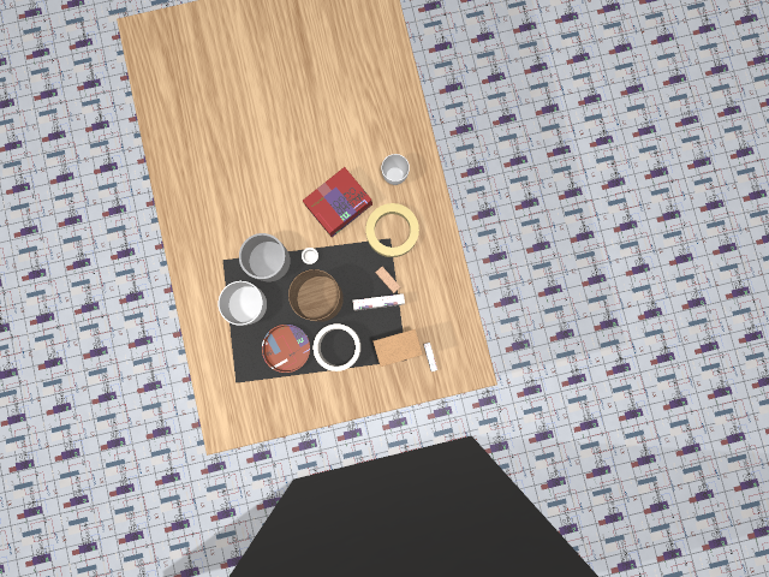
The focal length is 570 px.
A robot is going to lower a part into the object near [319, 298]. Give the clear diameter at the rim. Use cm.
9.6
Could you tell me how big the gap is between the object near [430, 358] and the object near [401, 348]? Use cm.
1.3
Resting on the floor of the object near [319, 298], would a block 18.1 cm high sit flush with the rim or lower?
no
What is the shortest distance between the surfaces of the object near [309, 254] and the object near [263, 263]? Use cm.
2.6
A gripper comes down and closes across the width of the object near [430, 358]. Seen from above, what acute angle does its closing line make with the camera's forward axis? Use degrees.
75
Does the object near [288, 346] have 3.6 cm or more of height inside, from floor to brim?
no
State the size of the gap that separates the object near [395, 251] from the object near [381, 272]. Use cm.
2.4
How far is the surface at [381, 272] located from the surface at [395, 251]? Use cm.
5.2
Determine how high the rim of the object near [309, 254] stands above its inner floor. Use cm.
1.1
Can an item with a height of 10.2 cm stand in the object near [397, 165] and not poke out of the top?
no
